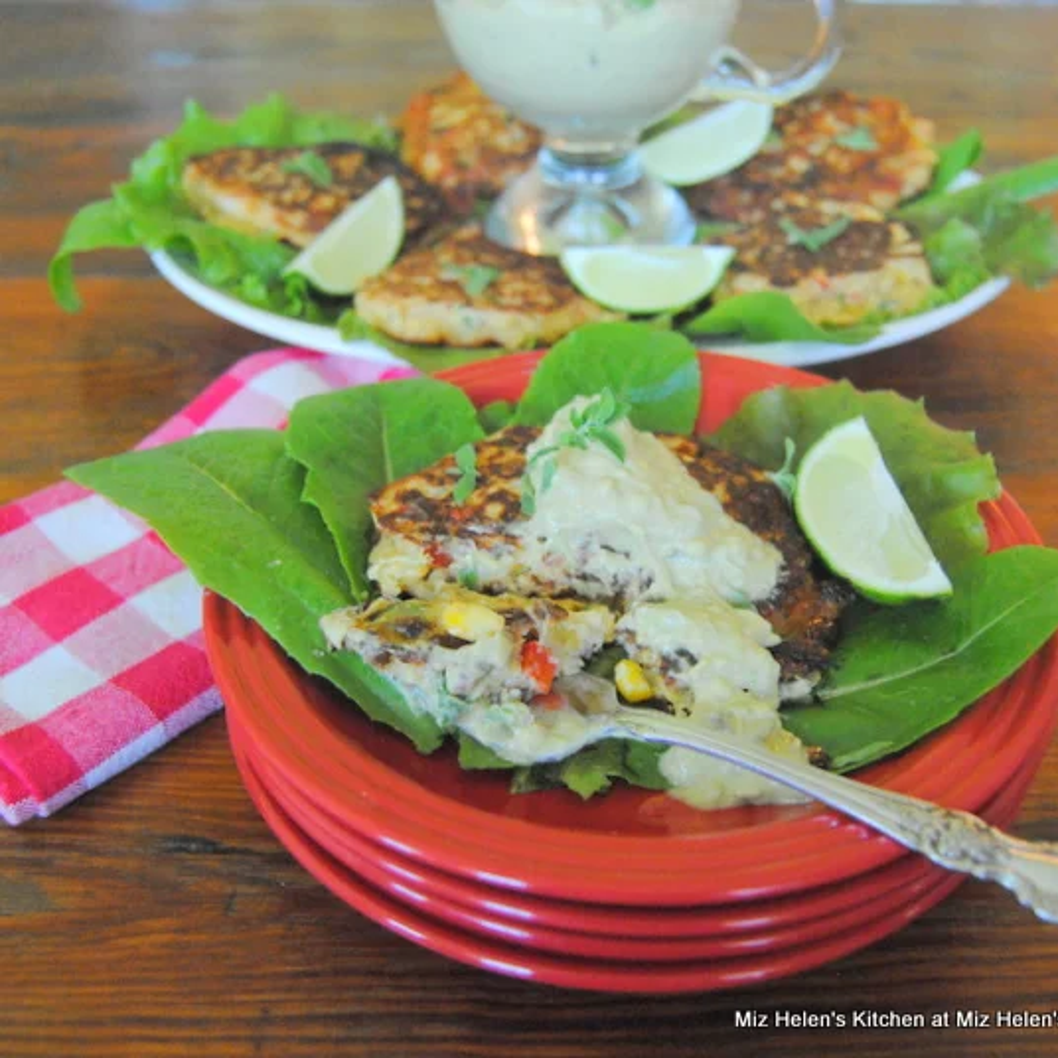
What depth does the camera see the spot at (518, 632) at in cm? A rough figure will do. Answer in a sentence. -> The depth is 47 cm.
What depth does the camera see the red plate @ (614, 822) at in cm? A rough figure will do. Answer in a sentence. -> The depth is 45 cm.
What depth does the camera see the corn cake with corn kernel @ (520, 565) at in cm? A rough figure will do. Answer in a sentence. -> The depth is 50 cm.
